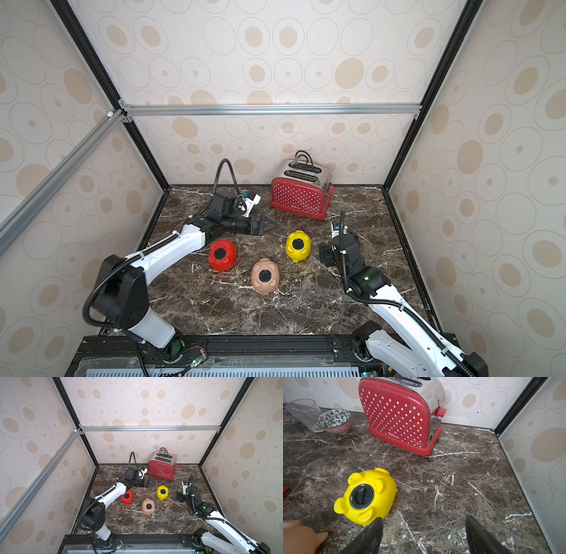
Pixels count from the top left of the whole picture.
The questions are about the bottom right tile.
Do you need to move left to be aligned with the black plug near <362, 496>? True or false? true
how far ahead along the gripper direction is the black plug near <362, 496>
Answer in centimetres. 9.0 cm
